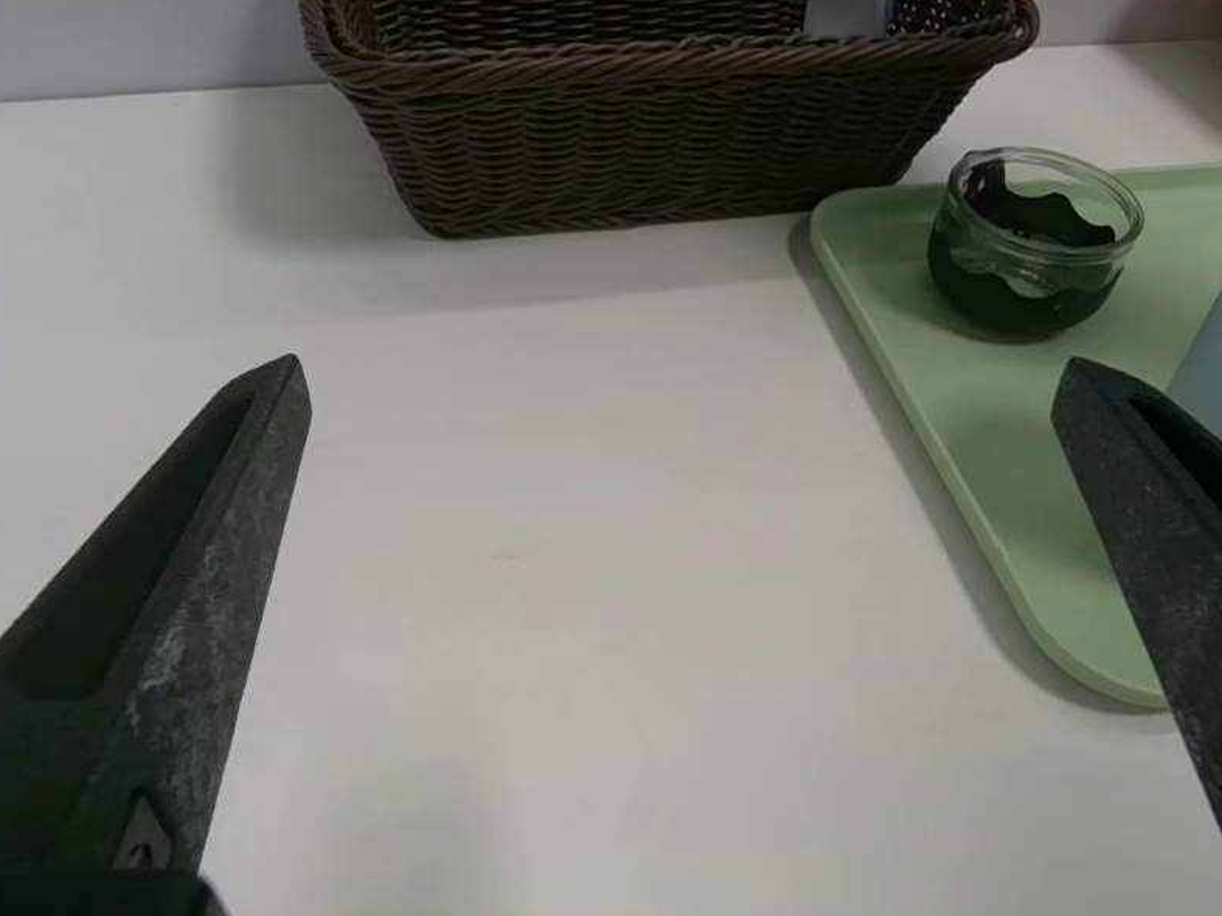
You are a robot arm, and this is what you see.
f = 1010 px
Is the jar lost if only the right half of the frame is kept? -> no
Would the jar survive a crop that discards the left half of the image? -> yes
